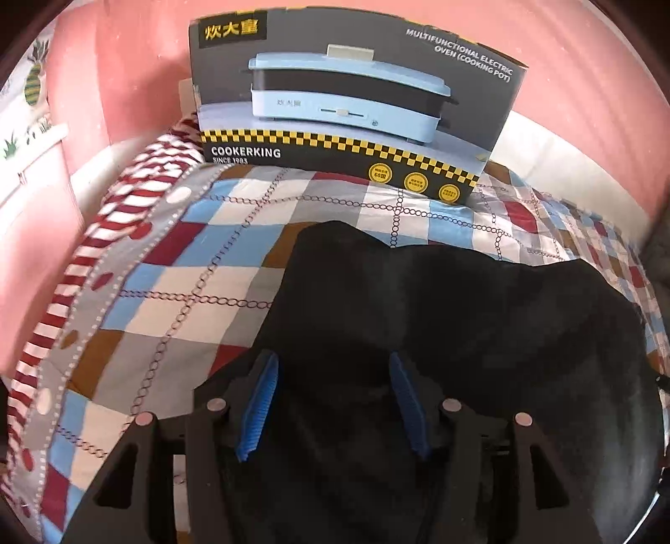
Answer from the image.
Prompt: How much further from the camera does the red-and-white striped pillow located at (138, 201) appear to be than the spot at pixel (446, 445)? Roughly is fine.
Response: 20 centimetres

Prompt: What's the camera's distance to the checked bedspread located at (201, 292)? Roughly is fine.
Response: 20 centimetres

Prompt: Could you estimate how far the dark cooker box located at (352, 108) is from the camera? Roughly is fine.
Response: 26 centimetres

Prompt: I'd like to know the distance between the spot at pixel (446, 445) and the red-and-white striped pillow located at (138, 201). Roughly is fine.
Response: 39 centimetres

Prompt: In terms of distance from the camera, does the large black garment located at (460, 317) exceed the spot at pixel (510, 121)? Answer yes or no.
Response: No

